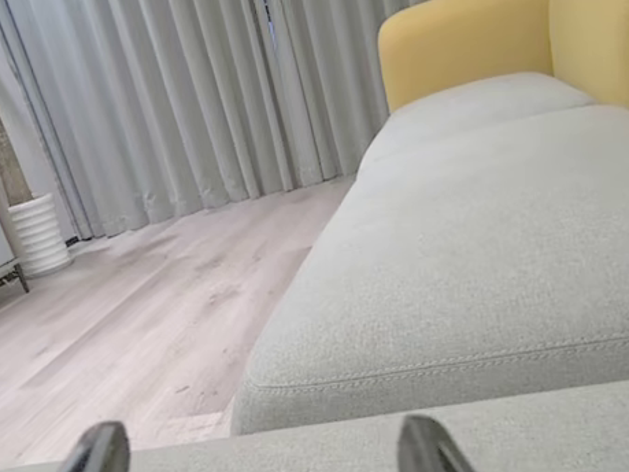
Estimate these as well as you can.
> Can you measure point <141, 22> to point <510, 283>? Give it in inches.
~137.2 in
> Distance, point <151, 102> to point <413, 272>? Give it in inches.
~132.5 in
> Point <372, 261> — depth? Give it in inches.
~29.5 in
> From the camera, how far is point <155, 70>? Give it in inches.
~148.4 in
> Q: distance between point <155, 70> and point <372, 261>? Give it in inches.
~128.9 in
